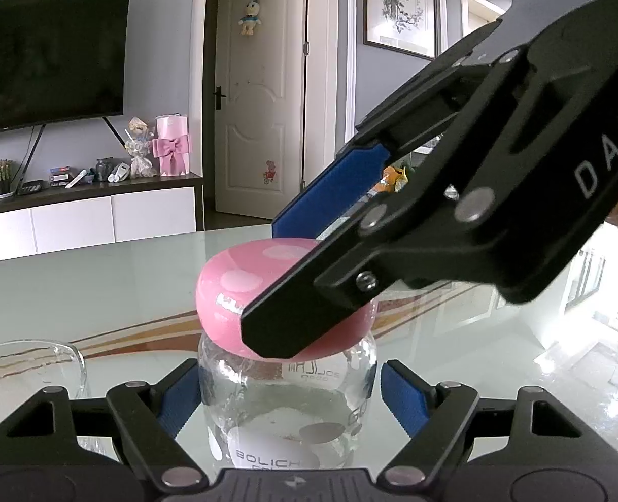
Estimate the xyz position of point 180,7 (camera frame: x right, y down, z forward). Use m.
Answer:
(-0.885, -1.746, 2.184)

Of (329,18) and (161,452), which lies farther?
(329,18)

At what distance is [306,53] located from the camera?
133.91 inches

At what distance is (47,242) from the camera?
5.193 ft

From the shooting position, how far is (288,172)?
11.964 ft

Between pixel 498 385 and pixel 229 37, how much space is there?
4.21m

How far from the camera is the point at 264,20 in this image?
11.204ft

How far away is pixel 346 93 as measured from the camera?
11.112 ft

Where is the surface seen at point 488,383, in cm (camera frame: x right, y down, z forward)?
(13.3, 9.5, 24.5)

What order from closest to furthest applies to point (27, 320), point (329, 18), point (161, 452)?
point (161, 452), point (27, 320), point (329, 18)

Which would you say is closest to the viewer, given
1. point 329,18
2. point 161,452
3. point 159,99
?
point 161,452

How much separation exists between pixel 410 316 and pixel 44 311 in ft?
1.20

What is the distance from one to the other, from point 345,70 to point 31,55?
2678 millimetres

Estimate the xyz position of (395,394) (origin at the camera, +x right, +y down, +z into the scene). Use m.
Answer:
(0.028, 0.046, 0.113)

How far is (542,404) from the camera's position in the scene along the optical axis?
74 millimetres

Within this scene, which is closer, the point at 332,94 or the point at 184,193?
the point at 184,193

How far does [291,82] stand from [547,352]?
368.3 cm

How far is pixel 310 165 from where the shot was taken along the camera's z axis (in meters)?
3.62

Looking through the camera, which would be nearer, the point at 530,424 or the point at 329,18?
the point at 530,424

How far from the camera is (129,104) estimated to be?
212.7 cm

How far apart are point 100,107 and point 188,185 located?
2.816 feet

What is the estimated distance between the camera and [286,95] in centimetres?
353.3

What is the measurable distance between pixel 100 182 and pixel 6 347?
1852 millimetres
